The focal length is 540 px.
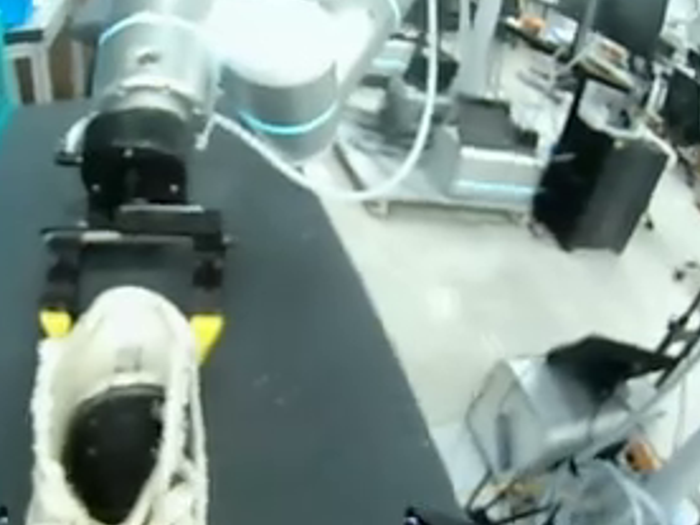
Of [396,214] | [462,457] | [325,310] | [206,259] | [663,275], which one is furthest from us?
[663,275]

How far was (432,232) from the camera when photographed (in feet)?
6.745

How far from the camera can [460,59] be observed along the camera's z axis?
212.6cm

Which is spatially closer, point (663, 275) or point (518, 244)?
point (518, 244)

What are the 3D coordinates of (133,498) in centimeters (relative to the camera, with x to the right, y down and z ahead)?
(-9.0, 10.1, 20.0)

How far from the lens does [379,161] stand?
2.255 meters

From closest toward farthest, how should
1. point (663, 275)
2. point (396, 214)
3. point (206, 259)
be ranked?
point (206, 259)
point (396, 214)
point (663, 275)

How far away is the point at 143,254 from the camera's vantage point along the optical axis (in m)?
0.430

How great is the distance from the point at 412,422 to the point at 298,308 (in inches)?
5.10

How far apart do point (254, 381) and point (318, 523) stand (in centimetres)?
11.1

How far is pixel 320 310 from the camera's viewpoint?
0.430 metres

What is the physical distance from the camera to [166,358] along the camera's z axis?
0.308 m

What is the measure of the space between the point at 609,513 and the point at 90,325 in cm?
101.8

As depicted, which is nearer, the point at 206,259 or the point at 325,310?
the point at 206,259

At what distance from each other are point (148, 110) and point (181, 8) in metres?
0.147

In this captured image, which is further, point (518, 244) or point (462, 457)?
point (518, 244)

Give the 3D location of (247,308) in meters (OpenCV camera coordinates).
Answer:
(-0.080, 0.035, 0.411)

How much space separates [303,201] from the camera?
55.8 cm

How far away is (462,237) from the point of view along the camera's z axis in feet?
6.841

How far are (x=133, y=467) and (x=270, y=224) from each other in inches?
12.77

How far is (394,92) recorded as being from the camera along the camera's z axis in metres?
2.383

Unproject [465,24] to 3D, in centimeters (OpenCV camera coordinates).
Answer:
(52.4, -97.6, 204.1)

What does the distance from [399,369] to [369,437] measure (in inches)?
2.86
